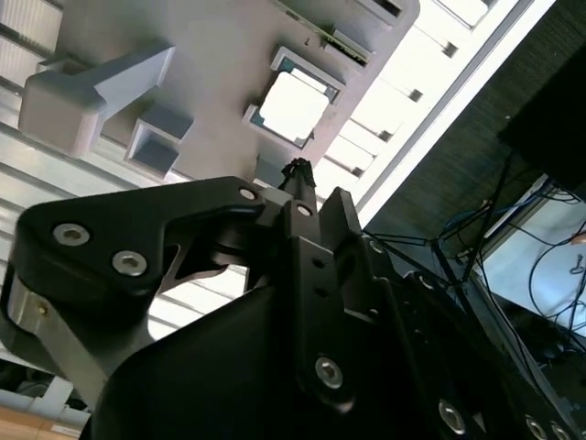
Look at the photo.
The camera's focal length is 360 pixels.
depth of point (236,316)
Looking through the camera, point (236,316) is about 7.7 centimetres away.
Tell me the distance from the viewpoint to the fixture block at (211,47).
The picture puts the fixture block at (211,47) at a depth of 26.6 centimetres.
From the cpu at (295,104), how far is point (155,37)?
The distance from the cpu at (295,104) to point (155,37) is 11.3 centimetres.
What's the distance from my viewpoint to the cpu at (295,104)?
By my estimate, the cpu at (295,104) is 27.3 centimetres from the camera.
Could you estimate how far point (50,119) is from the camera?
The distance between the lens and point (50,119) is 15.4 centimetres.
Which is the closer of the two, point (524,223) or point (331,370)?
Looking at point (524,223) and point (331,370), the camera sits closer to point (331,370).
